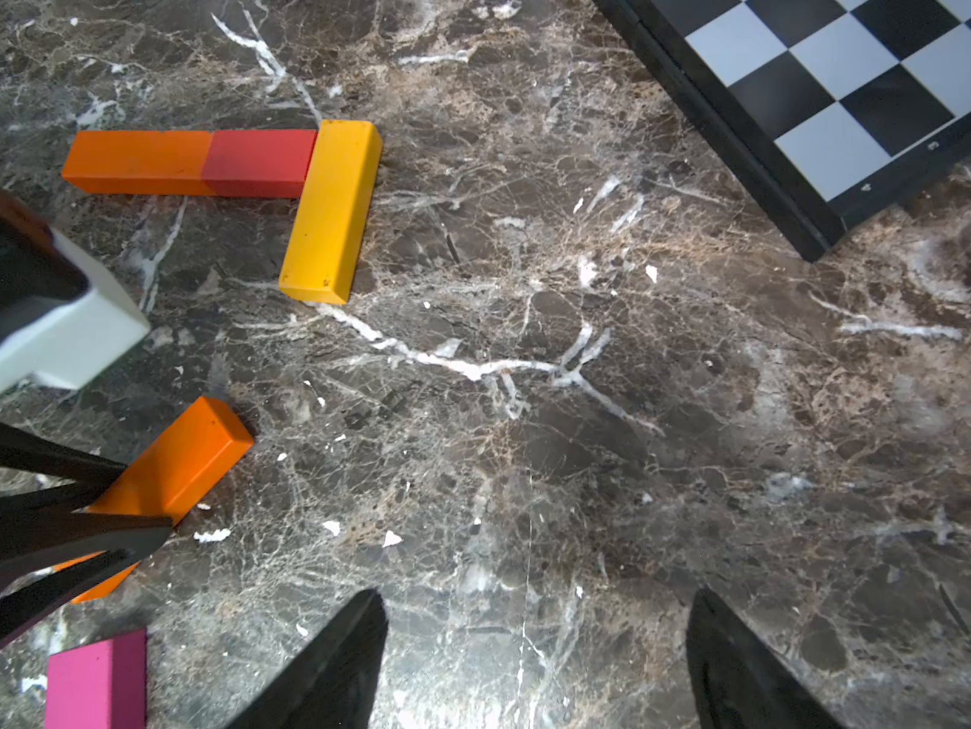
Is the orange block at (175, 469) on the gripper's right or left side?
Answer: Left.
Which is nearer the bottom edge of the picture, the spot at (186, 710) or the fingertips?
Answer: The spot at (186, 710).
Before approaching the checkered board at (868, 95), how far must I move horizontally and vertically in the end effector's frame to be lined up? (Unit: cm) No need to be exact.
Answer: Right by 14 cm, up by 11 cm.
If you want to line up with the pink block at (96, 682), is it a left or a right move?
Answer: Left.
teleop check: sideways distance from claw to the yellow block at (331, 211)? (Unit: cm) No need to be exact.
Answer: Left by 10 cm.
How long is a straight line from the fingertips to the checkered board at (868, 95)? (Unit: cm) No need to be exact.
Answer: About 23 cm.
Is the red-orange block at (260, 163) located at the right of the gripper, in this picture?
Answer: No.
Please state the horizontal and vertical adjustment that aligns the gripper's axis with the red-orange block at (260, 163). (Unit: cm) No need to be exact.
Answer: Left by 15 cm, up by 8 cm.
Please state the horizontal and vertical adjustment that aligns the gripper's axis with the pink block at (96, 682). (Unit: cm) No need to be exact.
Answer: Left by 18 cm, down by 9 cm.
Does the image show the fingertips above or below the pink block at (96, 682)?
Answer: Above.
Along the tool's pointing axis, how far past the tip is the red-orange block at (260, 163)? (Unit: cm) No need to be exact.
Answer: About 18 cm.
